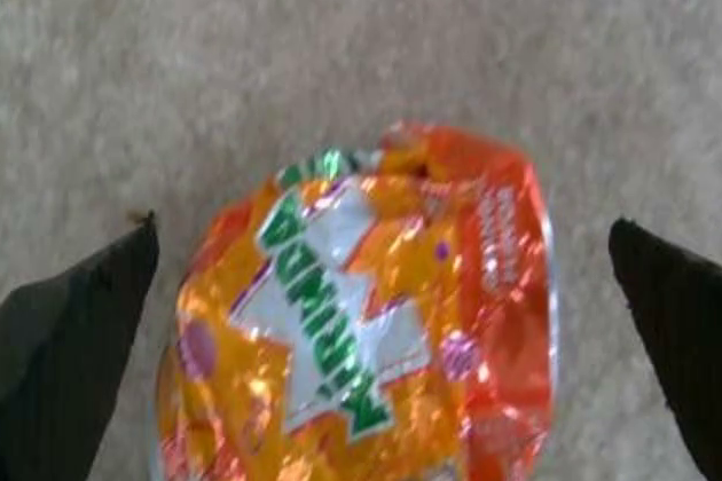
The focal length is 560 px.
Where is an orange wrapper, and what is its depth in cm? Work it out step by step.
Pixel: (358, 389)
Edge pixels: (163, 363), (552, 368)
Apparent size = √((552 - 163)² + (368 - 363)²) = 389 px
Actual size ≈ 8.9 cm
Depth = focal length × actual size / apparent size = 560 × 8.9 / 389 = 12.8 cm
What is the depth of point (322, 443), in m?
0.117
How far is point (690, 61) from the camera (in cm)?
15.2
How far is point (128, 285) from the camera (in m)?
0.112
